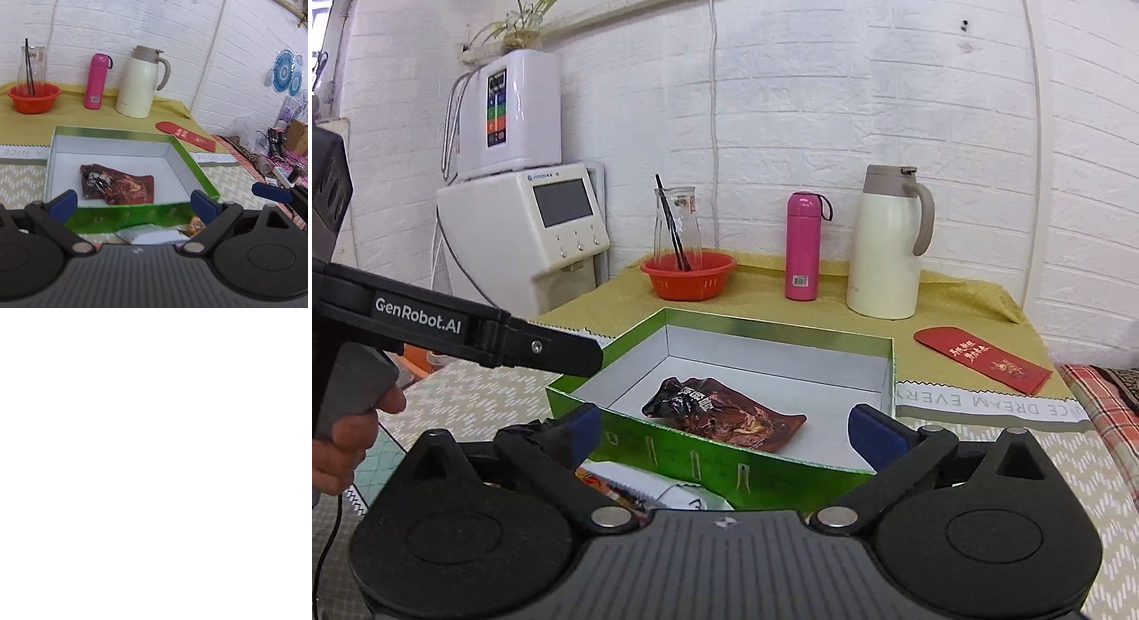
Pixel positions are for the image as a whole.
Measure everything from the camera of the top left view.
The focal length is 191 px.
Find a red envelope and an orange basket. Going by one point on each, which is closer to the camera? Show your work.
Red envelope: at (187, 135), depth ≈ 65.8 cm
Orange basket: at (34, 100), depth ≈ 47.8 cm
Depths: 47.8 < 65.8
Answer: orange basket
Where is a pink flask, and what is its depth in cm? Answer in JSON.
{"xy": [95, 81], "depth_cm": 61.9}
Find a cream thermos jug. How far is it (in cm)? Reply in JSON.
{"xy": [141, 82], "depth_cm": 63.2}
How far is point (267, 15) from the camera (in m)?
0.692
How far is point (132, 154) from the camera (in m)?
0.457
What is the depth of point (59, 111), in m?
0.581
